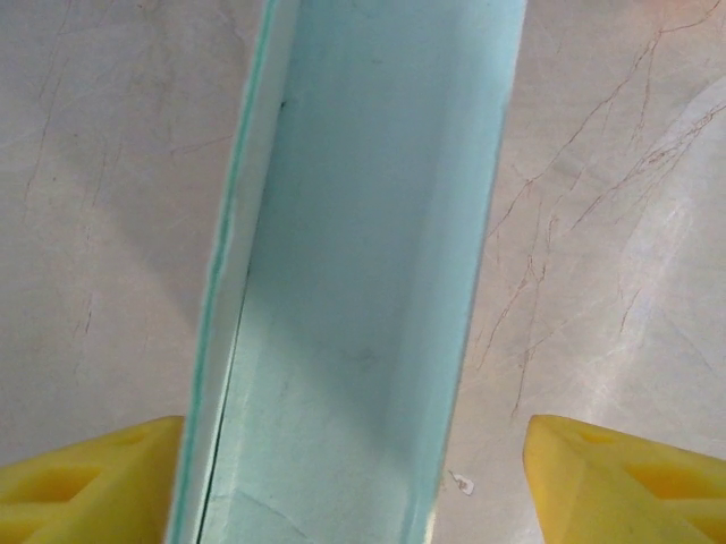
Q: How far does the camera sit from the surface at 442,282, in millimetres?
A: 73 mm.
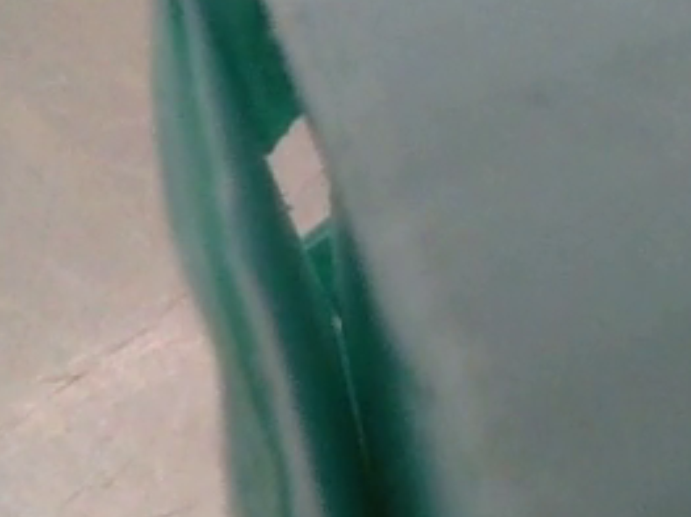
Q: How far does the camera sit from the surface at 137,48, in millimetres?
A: 218 mm.
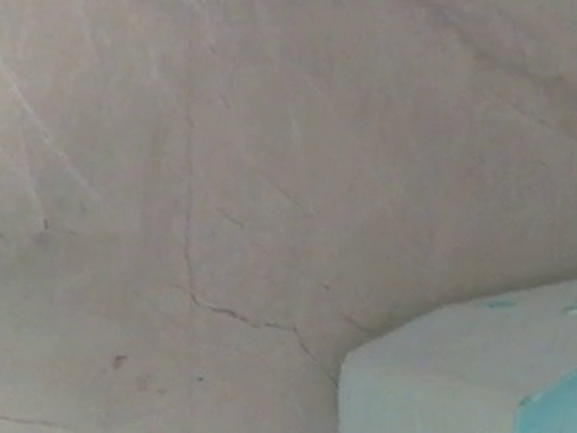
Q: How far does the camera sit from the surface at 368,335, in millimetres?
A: 265 mm.
